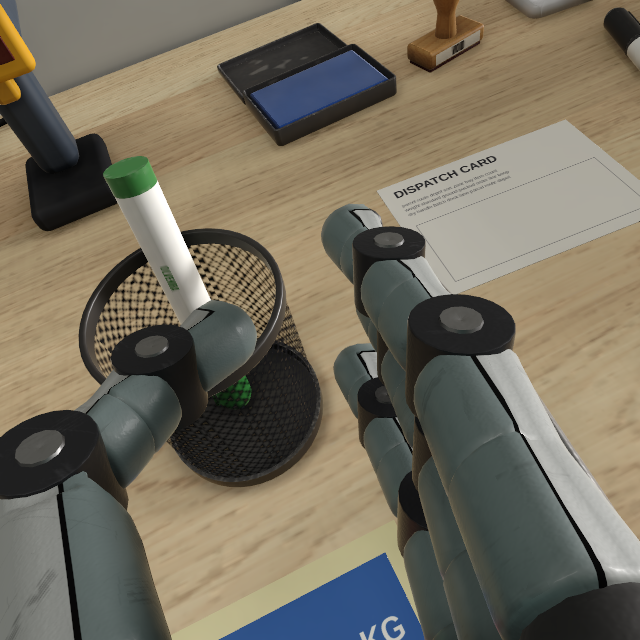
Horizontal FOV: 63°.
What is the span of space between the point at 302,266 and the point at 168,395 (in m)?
0.241

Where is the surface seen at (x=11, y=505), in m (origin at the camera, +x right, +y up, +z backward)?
(-0.045, -0.027, -0.075)

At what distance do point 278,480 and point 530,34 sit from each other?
425mm

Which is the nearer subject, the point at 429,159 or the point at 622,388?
the point at 622,388

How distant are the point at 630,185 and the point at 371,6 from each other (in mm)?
333

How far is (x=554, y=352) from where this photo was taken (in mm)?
270

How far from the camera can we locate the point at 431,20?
0.485 metres

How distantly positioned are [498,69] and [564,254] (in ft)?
0.666

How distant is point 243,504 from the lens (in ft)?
0.823

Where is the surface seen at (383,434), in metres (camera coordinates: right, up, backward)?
(0.013, -0.024, -0.109)

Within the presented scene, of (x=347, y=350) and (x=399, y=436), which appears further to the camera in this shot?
(x=347, y=350)

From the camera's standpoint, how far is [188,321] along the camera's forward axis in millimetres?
114

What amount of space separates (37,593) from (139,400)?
3.7cm

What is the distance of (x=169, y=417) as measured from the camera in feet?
0.322

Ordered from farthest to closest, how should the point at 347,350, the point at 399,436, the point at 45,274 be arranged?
the point at 45,274 > the point at 347,350 > the point at 399,436

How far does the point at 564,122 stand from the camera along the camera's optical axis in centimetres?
37.1

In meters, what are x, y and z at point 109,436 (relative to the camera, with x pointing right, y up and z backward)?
(-0.036, -0.020, -0.088)

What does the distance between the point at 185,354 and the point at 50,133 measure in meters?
0.354

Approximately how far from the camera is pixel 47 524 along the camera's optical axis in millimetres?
70

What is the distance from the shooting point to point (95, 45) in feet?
1.674

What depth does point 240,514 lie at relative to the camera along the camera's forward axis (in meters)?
0.248

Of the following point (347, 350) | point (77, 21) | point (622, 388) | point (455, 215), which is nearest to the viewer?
point (347, 350)
